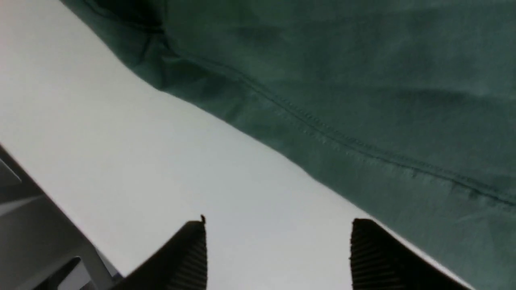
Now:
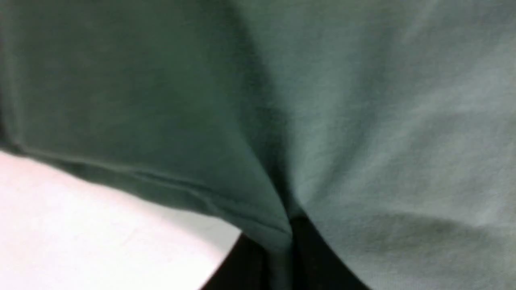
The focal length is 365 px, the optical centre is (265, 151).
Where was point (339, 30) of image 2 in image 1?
out of view
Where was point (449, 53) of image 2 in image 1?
out of view
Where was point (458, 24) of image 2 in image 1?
out of view
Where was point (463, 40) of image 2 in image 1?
out of view
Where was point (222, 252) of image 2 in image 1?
[261, 152]
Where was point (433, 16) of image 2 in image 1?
out of view
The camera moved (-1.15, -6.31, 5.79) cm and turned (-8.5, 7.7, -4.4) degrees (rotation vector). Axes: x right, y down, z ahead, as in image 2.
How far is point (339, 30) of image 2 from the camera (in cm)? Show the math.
In image 1: out of view, so can't triangulate
Estimated depth ≈ 9.5 cm
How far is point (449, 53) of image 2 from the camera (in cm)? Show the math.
In image 1: out of view, so can't triangulate
Estimated depth ≈ 9.9 cm
